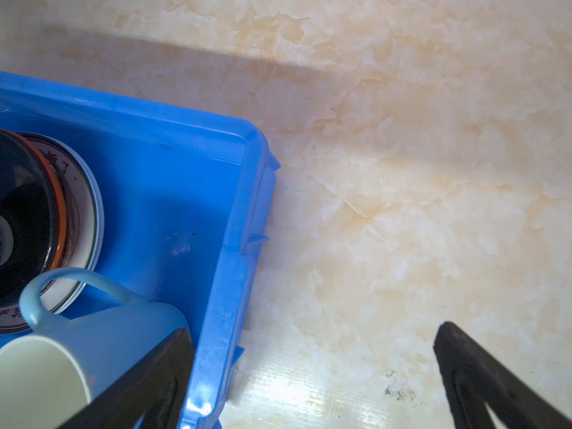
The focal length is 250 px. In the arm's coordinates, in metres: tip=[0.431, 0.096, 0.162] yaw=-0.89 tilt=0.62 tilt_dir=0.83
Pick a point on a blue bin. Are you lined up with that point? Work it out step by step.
Blue bin: at (183, 167)
Where the gripper would land if it went straight down: (328, 276)
Offset right in the picture ≈ -0.149 m
Offset up in the picture ≈ 0.102 m
Picture right, in the arm's axes = (cos(yaw), sin(yaw)) = (cos(-0.89), sin(-0.89)) = (0.629, -0.777)
Picture up, in the arm's axes = (-sin(yaw), cos(yaw)) = (0.777, 0.629)
Move = offset right * picture right + offset up * picture up = -0.149 * (0.629, -0.777) + 0.102 * (0.777, 0.629) = (-0.014, 0.180) m
Target = tip + move = (0.431, 0.096) + (-0.014, 0.180) = (0.417, 0.276) m
Distance to move = sqrt((-0.014)^2 + 0.180^2) = 0.181 m
Lined up (within 0.02 m)? 0.181 >= 0.02, so no
